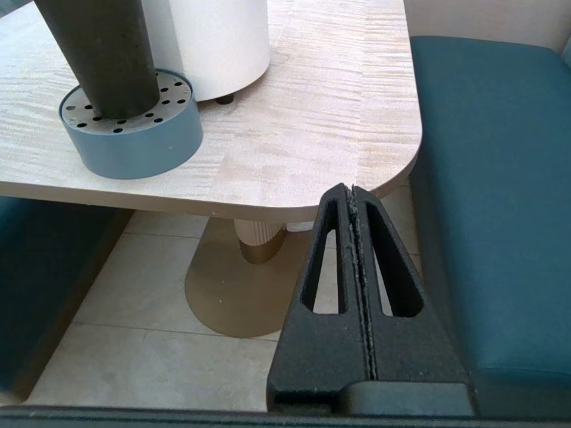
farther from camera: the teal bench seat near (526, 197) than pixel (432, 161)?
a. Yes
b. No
b. No
